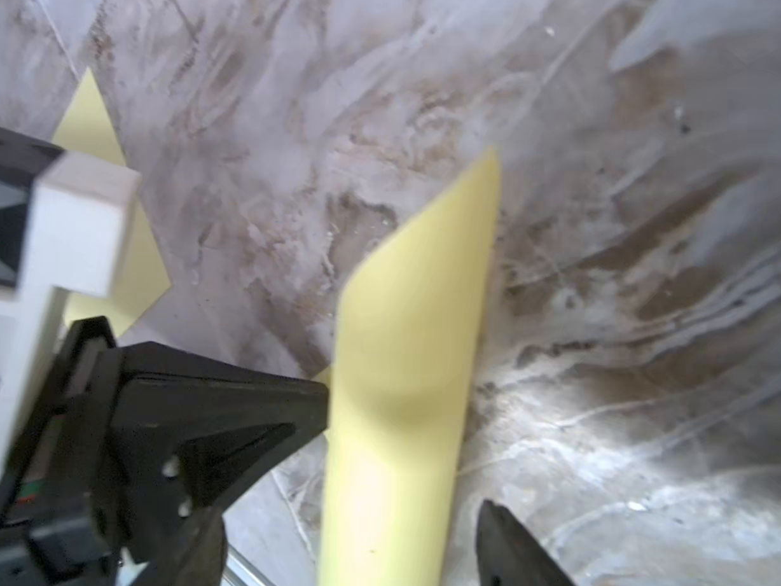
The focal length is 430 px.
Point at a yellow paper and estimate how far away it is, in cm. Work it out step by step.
Location: (380, 508)
Edge pixels: (330, 397), (464, 418)
Size in pixels = √((464 − 330)² + (418 − 397)²) = 136 px
Physical size ≈ 4.3 cm
Depth = focal length × physical size ÷ size in pixels = 430 × 4.3 ÷ 136 = 13.6 cm
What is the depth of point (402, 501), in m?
0.133
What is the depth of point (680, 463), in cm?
11.9
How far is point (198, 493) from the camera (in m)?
0.170
